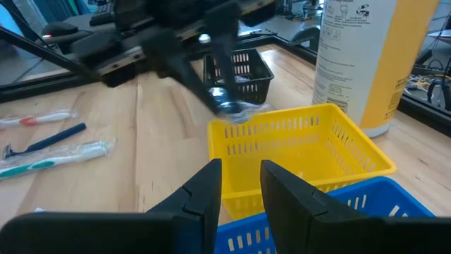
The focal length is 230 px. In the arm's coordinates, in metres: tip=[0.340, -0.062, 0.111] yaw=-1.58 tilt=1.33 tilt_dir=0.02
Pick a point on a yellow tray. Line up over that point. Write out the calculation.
Yellow tray: pixel (307, 137)
Where the gripper would land: below the image
Gap right in the image ≈ 0.083 m
Gap up in the image ≈ 0.152 m
Image right, in the arm's axes = (cos(yaw), sin(yaw)) = (cos(-1.58), sin(-1.58)) = (-0.009, -1.000)
Image up, in the arm's axes = (-sin(yaw), cos(yaw)) = (1.000, -0.009)
Move = gap right × image right + gap up × image up = 0.083 × (-0.009, -1.000) + 0.152 × (1.000, -0.009) = (0.151, -0.084) m
Goal = tip + move = (0.340, -0.062) + (0.151, -0.084) = (0.491, -0.146) m
Distance to move = √(0.151² + (-0.084)²) = 0.173 m
Lined up before moving (within 0.02 m)? 0.173 ≥ 0.02, so no
